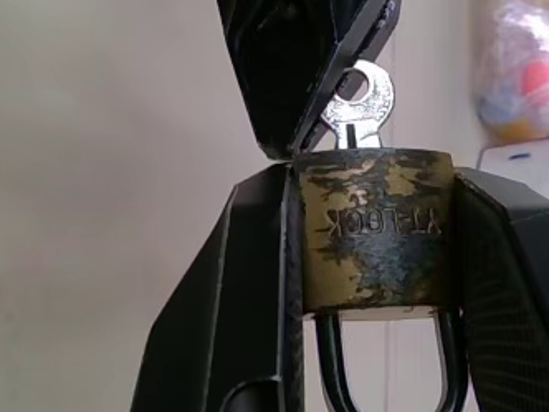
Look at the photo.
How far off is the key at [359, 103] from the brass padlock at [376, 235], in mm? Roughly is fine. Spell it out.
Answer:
twenty-three millimetres
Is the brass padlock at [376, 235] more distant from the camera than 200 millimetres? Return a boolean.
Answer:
false
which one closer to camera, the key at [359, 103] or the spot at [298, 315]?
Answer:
the spot at [298, 315]
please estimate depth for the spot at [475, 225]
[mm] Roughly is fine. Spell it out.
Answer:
eighty-six millimetres
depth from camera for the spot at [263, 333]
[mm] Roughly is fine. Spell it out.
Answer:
sixty-five millimetres
